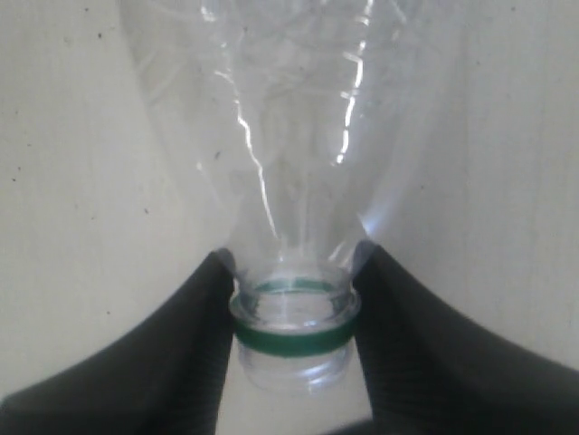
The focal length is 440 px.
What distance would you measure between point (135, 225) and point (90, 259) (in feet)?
0.10

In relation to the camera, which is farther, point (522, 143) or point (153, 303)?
point (153, 303)

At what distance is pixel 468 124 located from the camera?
0.11 meters

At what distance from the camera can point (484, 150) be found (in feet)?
0.38

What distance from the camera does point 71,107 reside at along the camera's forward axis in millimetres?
165

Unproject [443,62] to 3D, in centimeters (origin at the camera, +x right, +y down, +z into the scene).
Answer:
(3.9, -3.4, 11.4)

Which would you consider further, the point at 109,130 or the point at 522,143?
the point at 109,130

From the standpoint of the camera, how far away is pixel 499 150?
0.372 ft

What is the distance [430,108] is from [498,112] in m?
0.02

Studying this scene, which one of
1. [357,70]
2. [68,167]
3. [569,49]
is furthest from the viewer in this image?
[68,167]

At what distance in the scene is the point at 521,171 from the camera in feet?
0.37

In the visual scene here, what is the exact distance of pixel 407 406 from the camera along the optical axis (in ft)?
0.28

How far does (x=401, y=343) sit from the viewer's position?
8.9cm

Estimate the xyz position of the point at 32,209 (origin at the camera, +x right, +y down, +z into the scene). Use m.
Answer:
(-0.106, 0.005, 0.187)

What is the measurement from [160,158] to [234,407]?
0.10 metres

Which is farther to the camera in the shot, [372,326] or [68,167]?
[68,167]

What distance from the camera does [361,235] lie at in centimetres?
13.6

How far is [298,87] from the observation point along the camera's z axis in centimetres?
13.3

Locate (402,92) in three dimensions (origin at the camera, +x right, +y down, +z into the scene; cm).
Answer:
(3.1, -2.8, 12.2)

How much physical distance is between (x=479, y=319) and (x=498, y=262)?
0.02 metres

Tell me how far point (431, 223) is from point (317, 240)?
0.115 feet

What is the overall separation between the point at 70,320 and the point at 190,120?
11.0 cm

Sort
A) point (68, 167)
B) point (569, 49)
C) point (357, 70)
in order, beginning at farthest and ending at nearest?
point (68, 167)
point (357, 70)
point (569, 49)
